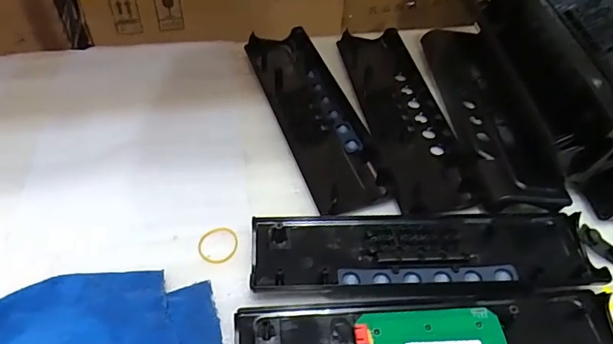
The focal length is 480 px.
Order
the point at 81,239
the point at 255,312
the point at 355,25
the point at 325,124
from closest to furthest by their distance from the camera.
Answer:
the point at 255,312 < the point at 81,239 < the point at 325,124 < the point at 355,25

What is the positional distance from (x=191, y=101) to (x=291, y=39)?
5.51 inches

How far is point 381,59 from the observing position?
51.9 cm

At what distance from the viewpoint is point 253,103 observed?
1.529 feet

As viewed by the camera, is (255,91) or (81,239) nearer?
(81,239)

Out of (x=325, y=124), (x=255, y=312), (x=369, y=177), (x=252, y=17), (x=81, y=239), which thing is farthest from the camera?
(x=252, y=17)

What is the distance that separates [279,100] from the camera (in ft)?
1.542

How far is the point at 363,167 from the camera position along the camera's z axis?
1.342 feet

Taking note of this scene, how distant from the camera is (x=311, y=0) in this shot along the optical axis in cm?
102.9

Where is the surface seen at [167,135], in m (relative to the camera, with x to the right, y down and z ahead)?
(-0.126, -0.033, 0.432)

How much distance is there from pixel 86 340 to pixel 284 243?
144 mm

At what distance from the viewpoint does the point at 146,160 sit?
40.9cm

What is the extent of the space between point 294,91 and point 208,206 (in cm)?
16.1

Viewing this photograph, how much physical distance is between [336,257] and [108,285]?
158 millimetres

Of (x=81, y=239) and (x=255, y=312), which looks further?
(x=81, y=239)

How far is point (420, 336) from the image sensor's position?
1.005 ft

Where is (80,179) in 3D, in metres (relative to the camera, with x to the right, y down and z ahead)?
(-0.185, 0.006, 0.392)

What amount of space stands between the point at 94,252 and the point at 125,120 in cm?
14.2

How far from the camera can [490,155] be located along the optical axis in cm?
39.6

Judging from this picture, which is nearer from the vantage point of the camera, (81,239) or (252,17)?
(81,239)

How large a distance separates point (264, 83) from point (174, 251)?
0.685 ft

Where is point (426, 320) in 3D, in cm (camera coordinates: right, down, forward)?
(7.9, 9.8, 31.4)

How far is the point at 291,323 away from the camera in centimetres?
31.6
